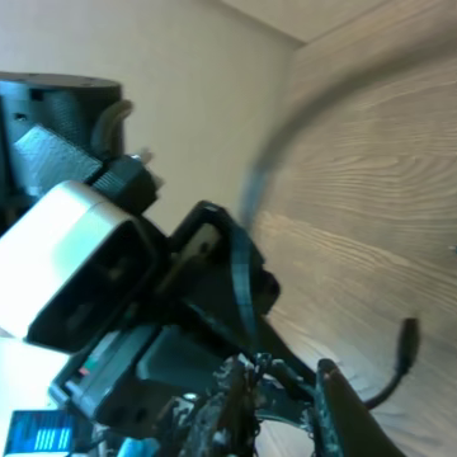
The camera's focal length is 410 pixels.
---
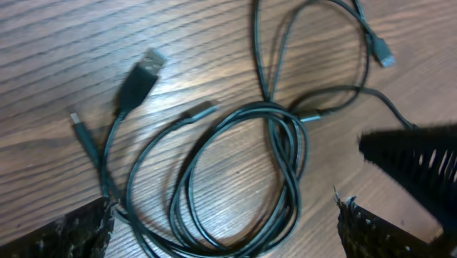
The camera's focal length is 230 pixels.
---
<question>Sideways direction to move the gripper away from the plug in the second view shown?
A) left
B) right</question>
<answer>B</answer>
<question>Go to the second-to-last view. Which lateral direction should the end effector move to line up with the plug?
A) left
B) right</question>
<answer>B</answer>
